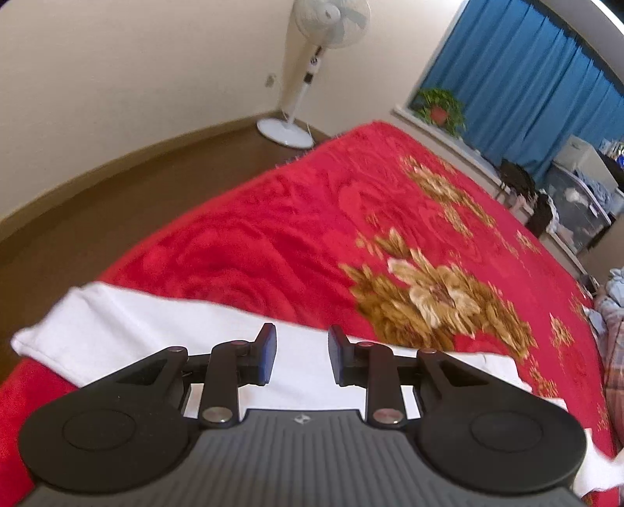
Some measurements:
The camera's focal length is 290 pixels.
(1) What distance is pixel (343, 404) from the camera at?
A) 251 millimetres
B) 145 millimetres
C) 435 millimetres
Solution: A)
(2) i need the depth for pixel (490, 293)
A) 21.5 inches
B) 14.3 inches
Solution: A)
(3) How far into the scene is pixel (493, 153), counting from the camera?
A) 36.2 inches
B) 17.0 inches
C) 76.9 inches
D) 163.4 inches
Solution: C)
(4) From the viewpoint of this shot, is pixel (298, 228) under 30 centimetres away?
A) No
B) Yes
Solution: A)
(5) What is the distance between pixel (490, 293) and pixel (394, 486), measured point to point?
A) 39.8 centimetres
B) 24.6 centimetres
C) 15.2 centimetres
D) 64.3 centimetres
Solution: D)
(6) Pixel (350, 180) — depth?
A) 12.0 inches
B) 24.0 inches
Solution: B)
